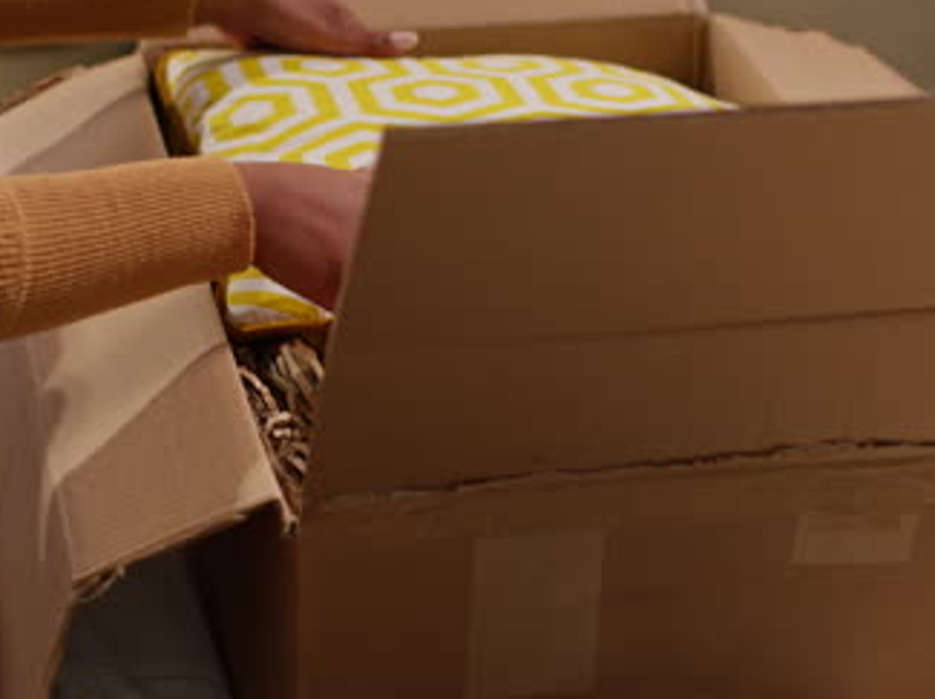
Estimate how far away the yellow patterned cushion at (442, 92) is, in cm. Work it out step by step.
Opposite edges: (161, 106), (734, 106)
Real size ≈ 37.0 cm
Apparent size = 734 − 161 = 573 px
Focal length ≈ 3370 px
Depth = focal length × real size / apparent size = 3370 × 37.0 / 573 = 217.6 cm
